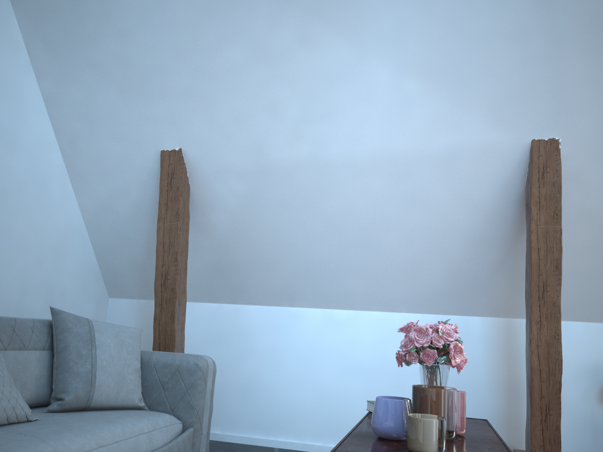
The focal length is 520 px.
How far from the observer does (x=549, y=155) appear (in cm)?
280

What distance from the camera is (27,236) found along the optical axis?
10.7 feet

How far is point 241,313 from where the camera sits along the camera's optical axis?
382 cm

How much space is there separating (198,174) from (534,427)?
8.02 ft

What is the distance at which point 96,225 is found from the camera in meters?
3.79

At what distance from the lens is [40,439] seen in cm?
181

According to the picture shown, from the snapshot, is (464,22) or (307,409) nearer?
(464,22)

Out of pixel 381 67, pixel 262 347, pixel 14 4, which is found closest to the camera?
pixel 381 67

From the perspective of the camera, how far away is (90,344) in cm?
253

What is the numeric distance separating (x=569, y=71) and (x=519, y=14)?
1.28 feet

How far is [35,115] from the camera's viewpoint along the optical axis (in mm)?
3322

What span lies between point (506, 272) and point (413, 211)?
27.5 inches

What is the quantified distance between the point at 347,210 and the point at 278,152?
566 millimetres

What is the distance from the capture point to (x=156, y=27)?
2997 mm

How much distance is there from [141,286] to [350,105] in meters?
2.14

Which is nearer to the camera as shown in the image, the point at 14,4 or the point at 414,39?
the point at 414,39

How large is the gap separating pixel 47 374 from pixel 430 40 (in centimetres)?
251

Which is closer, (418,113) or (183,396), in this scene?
(183,396)

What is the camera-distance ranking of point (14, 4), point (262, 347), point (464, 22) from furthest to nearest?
point (262, 347) > point (14, 4) > point (464, 22)

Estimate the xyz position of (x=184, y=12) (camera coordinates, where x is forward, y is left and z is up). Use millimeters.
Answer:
(2921, 654, 1194)

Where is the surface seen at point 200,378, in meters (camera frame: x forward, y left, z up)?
(2.75, 0.53, -0.80)

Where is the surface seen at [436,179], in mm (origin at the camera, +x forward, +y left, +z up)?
(3054, -790, 274)

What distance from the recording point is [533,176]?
9.23 ft
